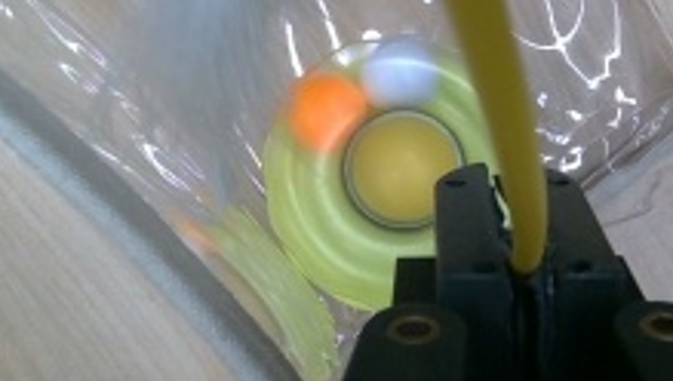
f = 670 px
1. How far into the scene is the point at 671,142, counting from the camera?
27.6 cm
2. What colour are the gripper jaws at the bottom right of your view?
The gripper jaws are black.
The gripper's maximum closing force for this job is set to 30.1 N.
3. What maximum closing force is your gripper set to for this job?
My gripper's maximum closing force is set to 30.1 N.
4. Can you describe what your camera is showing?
My black gripper is holding a long yellow object above a round green item with an orange ball-like shape and a pale blue one on it, with shiny clear plastic around them.
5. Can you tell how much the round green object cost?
No, I can't tell its price from this photo.
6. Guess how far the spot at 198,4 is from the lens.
28.0 cm
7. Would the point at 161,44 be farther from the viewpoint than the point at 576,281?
yes
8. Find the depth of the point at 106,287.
28.6 cm
